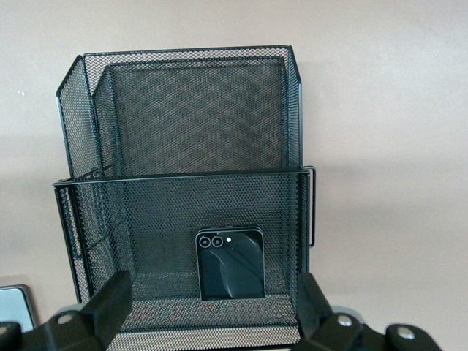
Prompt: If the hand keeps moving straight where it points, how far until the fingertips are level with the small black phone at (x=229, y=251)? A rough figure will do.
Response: About 13 cm.

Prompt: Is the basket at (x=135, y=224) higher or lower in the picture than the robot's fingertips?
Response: Higher.

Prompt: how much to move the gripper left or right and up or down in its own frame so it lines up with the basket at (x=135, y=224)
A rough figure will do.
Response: Left: 14 cm and down: 5 cm.

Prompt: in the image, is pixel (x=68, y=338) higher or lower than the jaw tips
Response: Lower.

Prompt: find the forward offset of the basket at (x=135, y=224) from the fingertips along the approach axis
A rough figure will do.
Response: About 27 cm.

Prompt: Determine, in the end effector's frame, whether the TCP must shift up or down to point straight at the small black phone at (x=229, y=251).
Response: Down.

